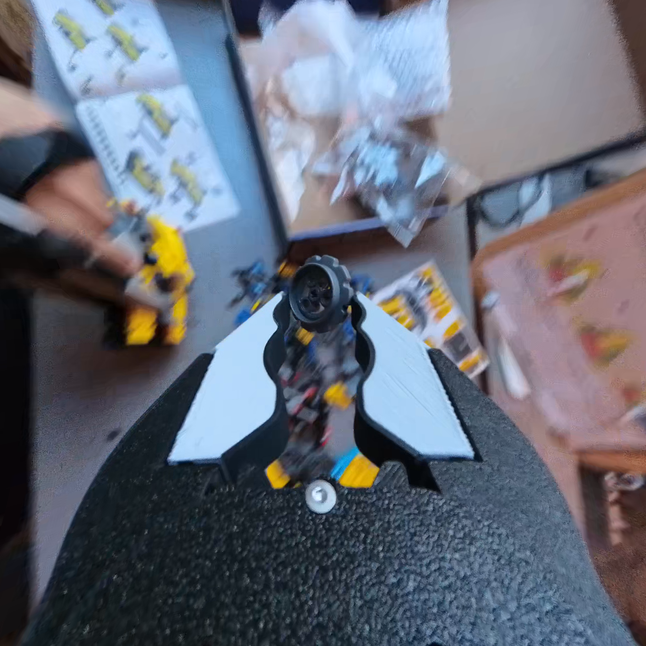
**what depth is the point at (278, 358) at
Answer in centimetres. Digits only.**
10.2

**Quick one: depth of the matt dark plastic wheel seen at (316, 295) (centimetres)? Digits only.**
14.0

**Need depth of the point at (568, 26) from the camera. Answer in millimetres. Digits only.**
334

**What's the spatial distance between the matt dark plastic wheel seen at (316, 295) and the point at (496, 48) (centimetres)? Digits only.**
46.3

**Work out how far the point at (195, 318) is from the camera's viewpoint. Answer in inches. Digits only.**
13.4

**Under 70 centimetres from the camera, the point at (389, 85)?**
Yes.

